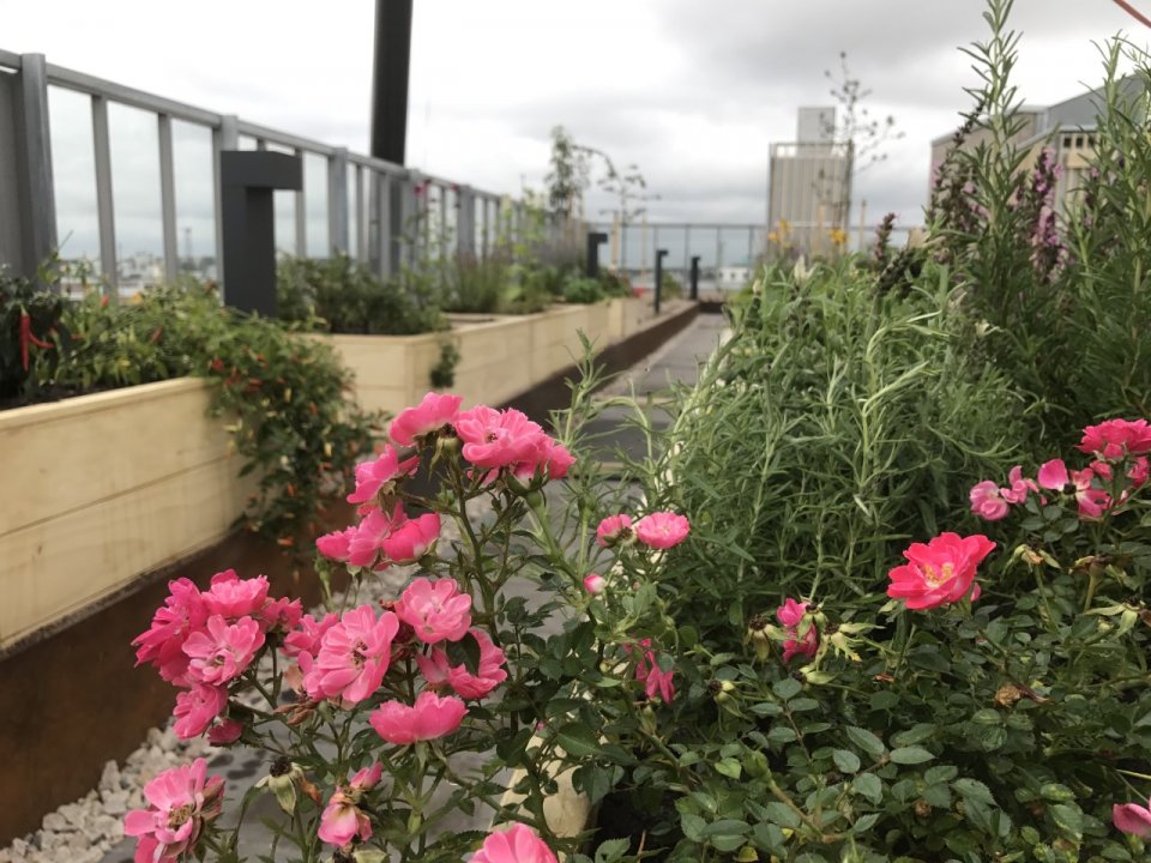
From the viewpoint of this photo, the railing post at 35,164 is 469 cm away.
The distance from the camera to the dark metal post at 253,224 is 483 cm.
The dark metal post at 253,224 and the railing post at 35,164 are 69 cm apart.
